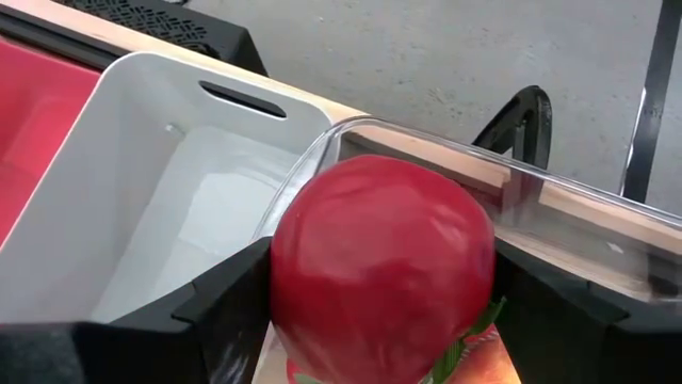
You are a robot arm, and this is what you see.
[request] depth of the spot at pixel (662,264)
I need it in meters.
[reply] ~0.217 meters
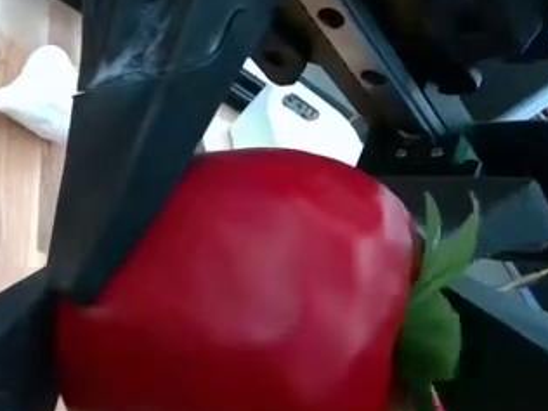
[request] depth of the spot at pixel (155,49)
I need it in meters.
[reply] ~0.090 meters
